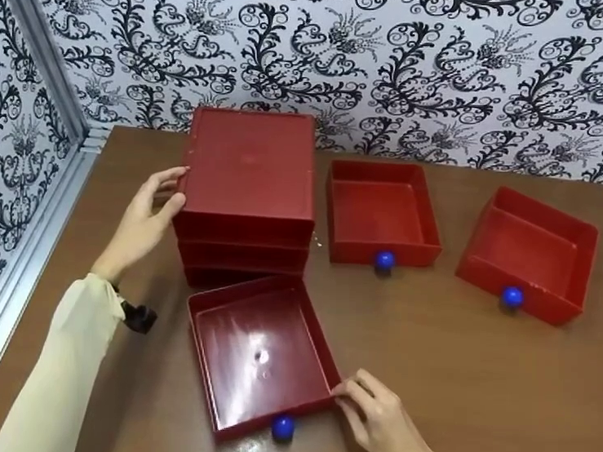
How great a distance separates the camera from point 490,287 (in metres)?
0.754

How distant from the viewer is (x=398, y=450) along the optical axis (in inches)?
20.38

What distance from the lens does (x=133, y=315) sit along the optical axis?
0.470m

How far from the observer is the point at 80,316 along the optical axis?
0.418 metres

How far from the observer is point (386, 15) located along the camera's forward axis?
25.98 inches

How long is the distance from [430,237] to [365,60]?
1.131 ft

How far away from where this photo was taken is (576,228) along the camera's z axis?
2.740ft

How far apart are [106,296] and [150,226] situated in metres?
0.092

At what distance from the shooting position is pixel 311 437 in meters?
0.603

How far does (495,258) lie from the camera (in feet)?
2.511

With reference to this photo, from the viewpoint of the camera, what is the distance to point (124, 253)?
0.464 metres

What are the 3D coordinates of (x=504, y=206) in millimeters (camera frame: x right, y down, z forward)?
(375, -35, 824)

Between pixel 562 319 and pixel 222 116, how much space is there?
62.2cm

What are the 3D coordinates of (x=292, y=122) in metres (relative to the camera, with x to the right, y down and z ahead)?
(-0.014, -0.156, 0.644)

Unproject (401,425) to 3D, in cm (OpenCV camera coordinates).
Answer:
(11.8, 23.7, 51.9)

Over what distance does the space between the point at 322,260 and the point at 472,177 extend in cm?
39.0
